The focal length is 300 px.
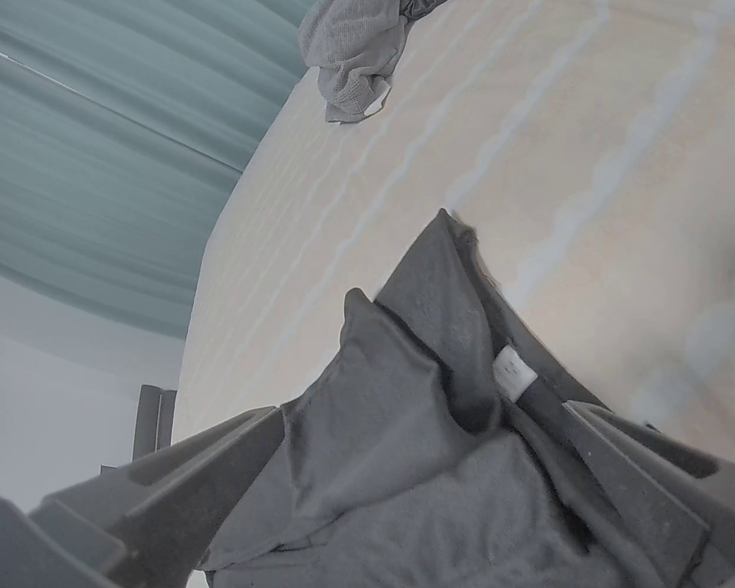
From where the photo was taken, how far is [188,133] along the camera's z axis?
130.1 centimetres

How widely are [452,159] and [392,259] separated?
0.083 m

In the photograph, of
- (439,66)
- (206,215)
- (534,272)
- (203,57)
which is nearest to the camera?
(534,272)

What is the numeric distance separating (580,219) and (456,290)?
0.224 feet

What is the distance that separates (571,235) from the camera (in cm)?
11.6

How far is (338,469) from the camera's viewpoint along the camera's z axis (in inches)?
7.13

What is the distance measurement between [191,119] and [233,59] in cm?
35.6

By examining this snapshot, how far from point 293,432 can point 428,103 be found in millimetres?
292

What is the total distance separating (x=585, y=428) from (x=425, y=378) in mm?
81

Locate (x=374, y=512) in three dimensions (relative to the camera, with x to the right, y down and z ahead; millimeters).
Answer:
(0, 115, 144)

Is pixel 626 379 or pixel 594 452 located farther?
pixel 626 379

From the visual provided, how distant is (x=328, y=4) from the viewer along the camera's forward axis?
1.034ft

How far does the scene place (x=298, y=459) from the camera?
0.689 feet

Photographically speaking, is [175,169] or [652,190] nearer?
[652,190]

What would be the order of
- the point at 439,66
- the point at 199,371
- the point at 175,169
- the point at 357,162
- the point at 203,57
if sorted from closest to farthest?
the point at 439,66
the point at 357,162
the point at 199,371
the point at 203,57
the point at 175,169

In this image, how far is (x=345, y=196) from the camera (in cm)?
31.0

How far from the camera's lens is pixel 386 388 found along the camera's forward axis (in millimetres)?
169

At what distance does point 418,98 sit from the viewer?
25.5cm

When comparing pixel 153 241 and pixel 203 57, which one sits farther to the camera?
pixel 153 241

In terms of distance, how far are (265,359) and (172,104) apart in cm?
150.6

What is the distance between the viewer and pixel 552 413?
0.103 meters

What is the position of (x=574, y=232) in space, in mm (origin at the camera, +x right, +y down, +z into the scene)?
(92, -26, 116)

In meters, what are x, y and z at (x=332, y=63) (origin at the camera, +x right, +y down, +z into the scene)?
(-0.049, -0.267, 0.301)
